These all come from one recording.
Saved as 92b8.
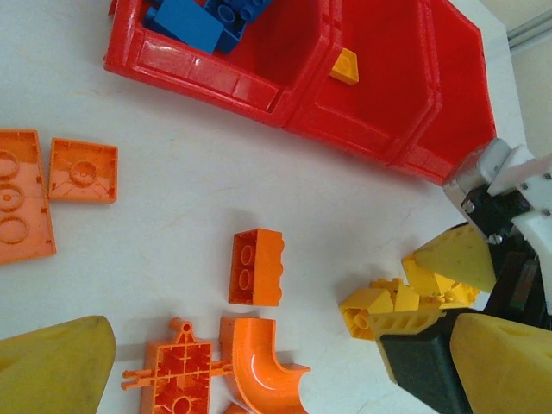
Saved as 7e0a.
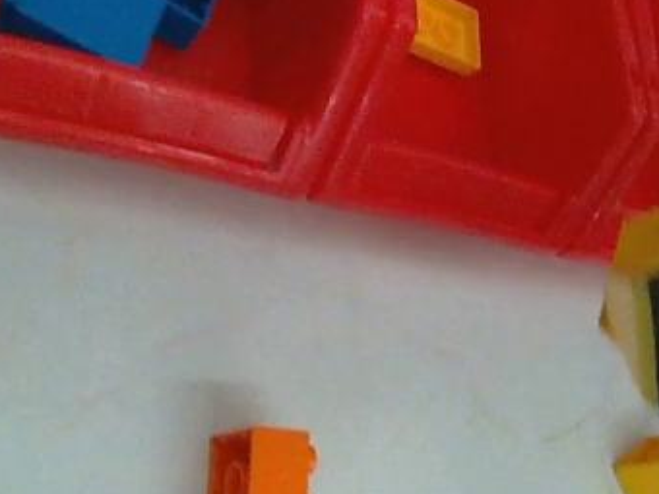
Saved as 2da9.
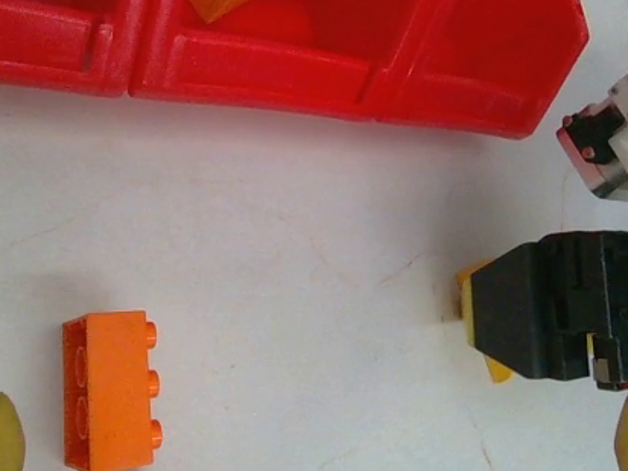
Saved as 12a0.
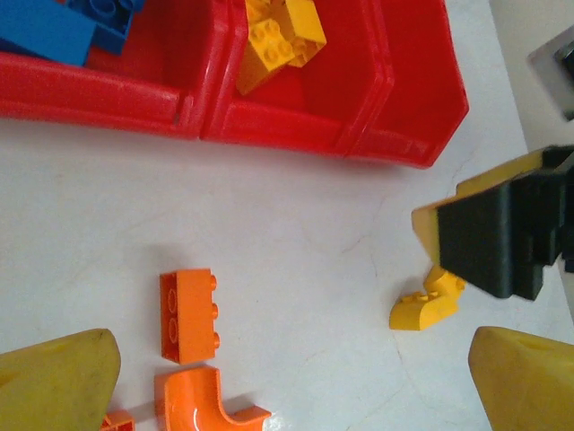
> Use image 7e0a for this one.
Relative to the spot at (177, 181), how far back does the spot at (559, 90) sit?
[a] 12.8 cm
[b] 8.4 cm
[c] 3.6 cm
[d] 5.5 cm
d
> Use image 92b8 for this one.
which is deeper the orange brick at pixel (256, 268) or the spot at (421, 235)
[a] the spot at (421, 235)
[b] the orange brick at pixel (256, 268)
a
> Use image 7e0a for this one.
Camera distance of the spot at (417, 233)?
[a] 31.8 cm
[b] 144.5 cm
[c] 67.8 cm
a
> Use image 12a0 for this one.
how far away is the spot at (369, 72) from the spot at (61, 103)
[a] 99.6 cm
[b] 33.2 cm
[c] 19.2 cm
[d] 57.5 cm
c
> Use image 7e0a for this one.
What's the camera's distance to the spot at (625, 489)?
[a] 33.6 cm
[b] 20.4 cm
a
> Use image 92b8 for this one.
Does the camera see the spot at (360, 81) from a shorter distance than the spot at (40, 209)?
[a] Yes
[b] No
b
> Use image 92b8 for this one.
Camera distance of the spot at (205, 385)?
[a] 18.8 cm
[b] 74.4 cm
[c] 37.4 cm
a
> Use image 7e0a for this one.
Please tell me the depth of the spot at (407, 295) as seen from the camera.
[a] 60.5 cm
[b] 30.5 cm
b
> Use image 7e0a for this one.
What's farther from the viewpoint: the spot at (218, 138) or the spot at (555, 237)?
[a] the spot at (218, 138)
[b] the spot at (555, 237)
b
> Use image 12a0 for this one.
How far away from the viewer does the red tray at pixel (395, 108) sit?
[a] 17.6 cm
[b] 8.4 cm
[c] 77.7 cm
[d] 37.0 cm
d
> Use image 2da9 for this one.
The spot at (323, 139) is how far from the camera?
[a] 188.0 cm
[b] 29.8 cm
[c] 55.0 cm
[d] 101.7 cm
b
